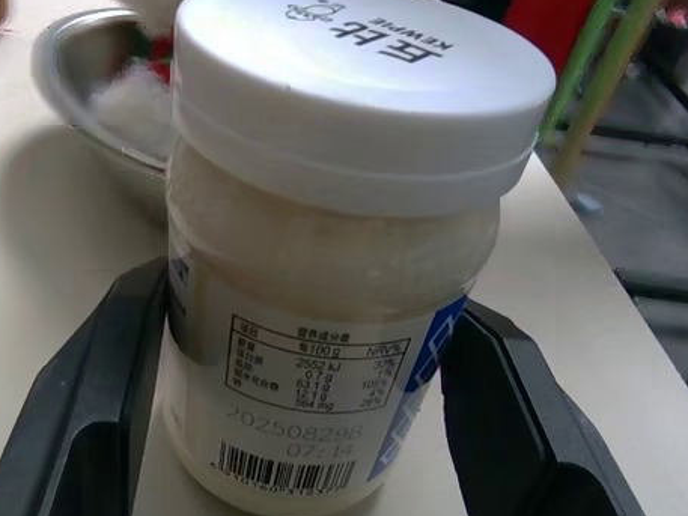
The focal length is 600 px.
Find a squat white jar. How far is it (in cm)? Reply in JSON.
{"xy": [333, 261], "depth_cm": 7.5}
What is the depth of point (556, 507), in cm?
7.3
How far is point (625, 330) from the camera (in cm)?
20.3
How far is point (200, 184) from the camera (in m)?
0.080
